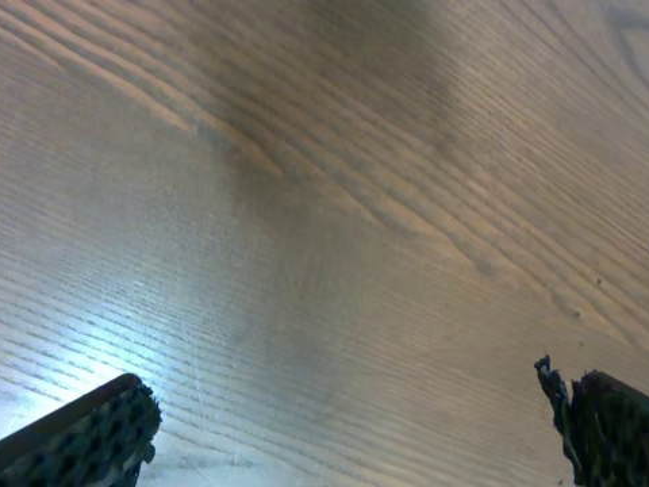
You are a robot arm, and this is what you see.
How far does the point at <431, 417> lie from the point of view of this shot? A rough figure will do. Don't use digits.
thirty-two centimetres
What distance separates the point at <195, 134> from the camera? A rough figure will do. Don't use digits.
twenty-eight centimetres
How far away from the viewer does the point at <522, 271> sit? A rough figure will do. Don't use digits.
thirty-four centimetres
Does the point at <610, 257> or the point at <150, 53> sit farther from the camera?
the point at <610, 257>
